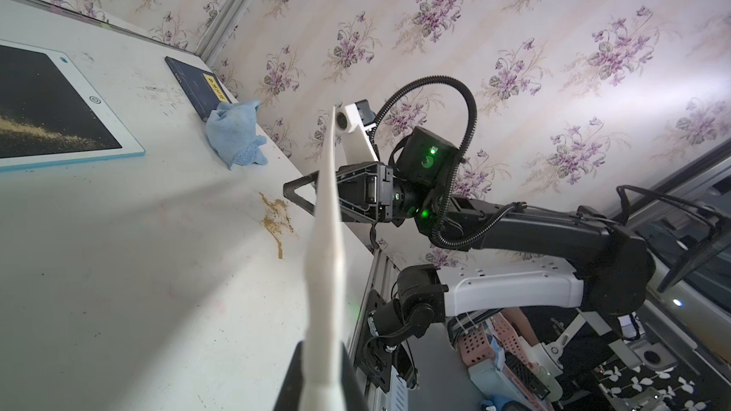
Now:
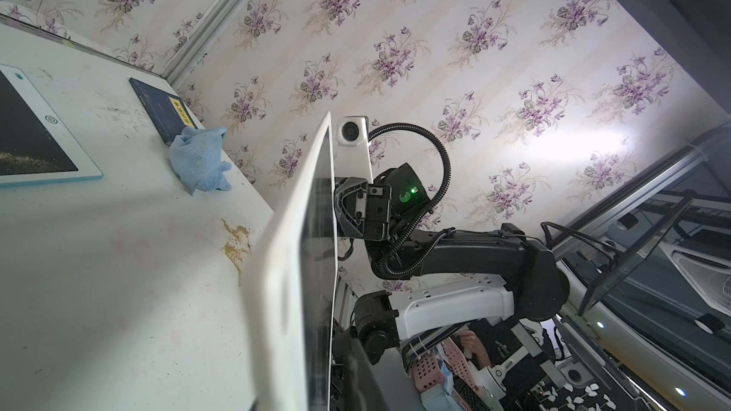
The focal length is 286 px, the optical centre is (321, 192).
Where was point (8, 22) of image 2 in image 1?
[51, 9]
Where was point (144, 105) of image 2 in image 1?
[180, 83]
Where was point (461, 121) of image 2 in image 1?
[517, 75]
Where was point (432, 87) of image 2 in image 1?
[483, 37]
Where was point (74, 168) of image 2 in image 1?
[119, 146]
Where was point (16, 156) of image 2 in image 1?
[65, 135]
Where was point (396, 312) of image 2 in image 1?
[446, 287]
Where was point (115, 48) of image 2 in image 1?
[150, 28]
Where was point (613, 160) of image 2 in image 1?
[718, 107]
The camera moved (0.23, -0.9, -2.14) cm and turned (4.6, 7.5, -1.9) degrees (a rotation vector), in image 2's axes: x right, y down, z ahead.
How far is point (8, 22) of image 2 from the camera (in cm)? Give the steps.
Same point in image 1: (51, 9)
Lens distortion: small, but non-square pixels can throw off triangulation
Depth by eye ≈ 46.4 cm
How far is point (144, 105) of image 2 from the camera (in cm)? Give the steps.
Same point in image 1: (180, 83)
Lens distortion: small
With the camera's turn undone = (180, 83) rotated by (-4.6, -7.5, 1.9) degrees = (139, 96)
Disparity in y = 96 - 105 = -9 px, too small to triangulate
Depth by eye ≈ 60.2 cm
